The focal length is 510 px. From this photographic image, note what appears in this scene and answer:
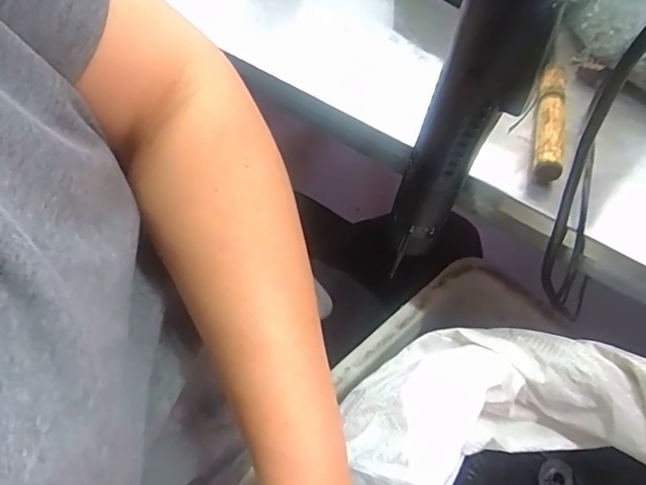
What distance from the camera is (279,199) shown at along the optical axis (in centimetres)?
24.5

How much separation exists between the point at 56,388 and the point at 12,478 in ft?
0.092

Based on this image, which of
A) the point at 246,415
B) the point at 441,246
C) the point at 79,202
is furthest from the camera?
the point at 441,246

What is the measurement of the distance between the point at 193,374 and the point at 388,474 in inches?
4.82

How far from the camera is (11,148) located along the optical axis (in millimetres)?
174

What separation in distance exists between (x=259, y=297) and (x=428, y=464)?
13.6cm

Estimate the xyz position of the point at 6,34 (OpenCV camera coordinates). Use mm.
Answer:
(-109, -72, 177)

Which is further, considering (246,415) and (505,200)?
(505,200)

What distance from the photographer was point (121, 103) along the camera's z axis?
225mm

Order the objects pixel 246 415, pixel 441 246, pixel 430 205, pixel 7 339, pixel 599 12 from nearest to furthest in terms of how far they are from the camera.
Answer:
pixel 7 339 → pixel 246 415 → pixel 430 205 → pixel 599 12 → pixel 441 246

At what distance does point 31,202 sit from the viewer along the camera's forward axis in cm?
18.3

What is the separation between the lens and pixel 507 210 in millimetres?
309

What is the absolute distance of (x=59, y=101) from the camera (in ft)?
0.648

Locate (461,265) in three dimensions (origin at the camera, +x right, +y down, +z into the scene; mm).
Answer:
(119, 20, 439)

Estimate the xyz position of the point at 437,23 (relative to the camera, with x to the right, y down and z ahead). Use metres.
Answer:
(0.090, -0.172, 0.402)

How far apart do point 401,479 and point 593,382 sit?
0.442 feet

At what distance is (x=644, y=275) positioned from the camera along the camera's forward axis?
0.933 ft

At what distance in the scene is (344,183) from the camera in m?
0.674

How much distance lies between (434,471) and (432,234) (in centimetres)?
13.8

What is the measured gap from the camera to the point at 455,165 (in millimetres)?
280

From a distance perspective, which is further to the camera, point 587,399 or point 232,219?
point 587,399

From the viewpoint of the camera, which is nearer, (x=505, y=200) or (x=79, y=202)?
(x=79, y=202)

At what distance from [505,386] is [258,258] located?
0.177m
